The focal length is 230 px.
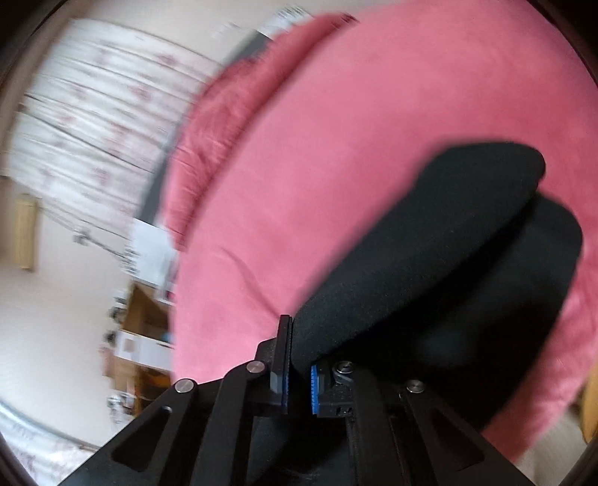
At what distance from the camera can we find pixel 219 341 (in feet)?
1.255

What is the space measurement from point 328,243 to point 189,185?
39.55 inches

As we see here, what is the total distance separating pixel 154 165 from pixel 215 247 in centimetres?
148.9

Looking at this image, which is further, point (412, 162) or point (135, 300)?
point (135, 300)

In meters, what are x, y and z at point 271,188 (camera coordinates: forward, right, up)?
(0.434, -0.049, 0.140)

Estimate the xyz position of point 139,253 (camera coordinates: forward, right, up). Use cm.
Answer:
(172.0, -141.5, 6.6)

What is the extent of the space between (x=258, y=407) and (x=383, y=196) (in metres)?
0.216

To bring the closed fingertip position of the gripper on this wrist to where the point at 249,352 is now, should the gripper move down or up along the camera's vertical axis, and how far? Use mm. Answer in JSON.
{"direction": "down", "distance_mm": 91}

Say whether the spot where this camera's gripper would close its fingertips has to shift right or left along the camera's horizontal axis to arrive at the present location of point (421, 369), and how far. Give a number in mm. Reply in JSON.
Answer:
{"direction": "right", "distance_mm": 67}

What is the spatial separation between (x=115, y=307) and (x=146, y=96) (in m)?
1.977

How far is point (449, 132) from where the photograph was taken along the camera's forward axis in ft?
0.558

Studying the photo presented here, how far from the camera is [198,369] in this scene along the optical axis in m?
0.431

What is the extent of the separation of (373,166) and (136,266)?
2.195 meters

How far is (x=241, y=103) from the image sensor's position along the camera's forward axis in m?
0.888

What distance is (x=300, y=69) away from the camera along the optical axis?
81.3 cm

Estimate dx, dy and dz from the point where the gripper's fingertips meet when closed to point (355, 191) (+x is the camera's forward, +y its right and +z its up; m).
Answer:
(0.120, 0.066, 0.115)

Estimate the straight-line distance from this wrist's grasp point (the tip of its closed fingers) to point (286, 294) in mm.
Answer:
151

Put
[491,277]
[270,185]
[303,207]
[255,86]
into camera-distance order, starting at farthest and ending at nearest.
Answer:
[255,86]
[270,185]
[303,207]
[491,277]

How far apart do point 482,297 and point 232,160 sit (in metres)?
1.041

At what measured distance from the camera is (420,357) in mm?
105

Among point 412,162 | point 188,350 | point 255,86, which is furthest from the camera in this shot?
point 255,86

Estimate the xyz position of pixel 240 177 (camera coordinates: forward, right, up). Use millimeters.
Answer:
(687, -182, 266)

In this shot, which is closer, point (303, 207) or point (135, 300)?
point (303, 207)

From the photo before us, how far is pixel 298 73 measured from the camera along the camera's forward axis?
0.799m

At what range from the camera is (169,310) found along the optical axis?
213.1cm

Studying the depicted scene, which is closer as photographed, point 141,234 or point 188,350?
point 188,350

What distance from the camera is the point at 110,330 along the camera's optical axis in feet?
5.331
